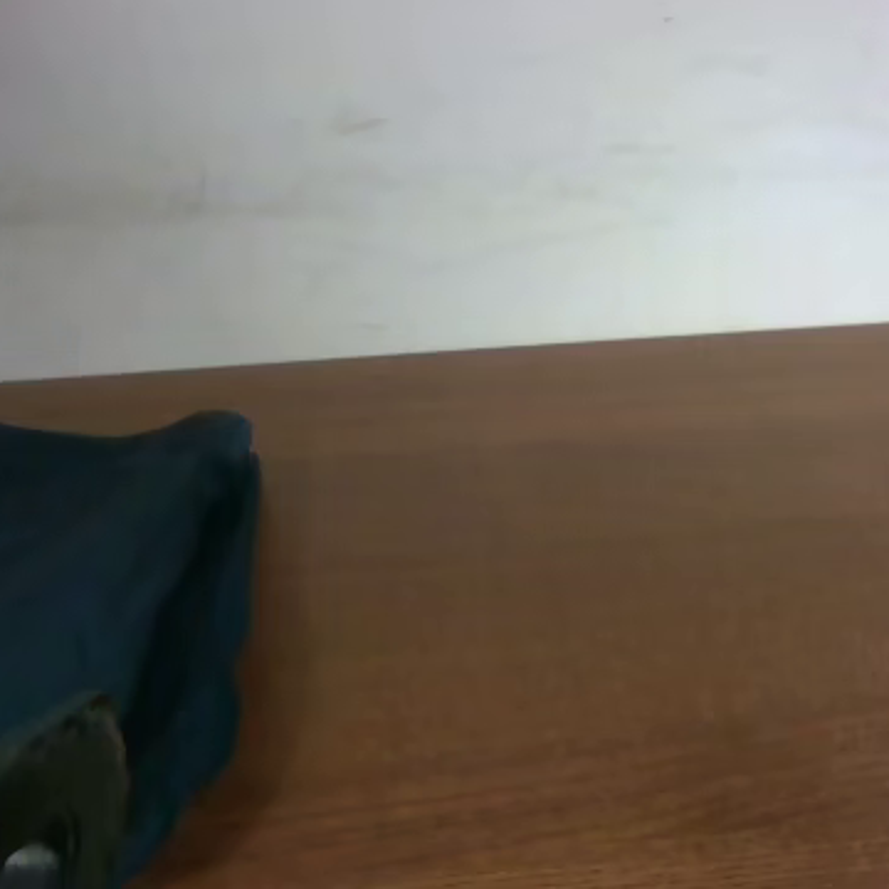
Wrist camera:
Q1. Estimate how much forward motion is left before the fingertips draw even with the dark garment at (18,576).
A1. Roughly 19.7 centimetres ahead of the tips.

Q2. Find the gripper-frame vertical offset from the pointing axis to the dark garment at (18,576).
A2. Shift 11.8 centimetres down.

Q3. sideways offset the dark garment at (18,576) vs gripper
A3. About 20.4 centimetres to the left.

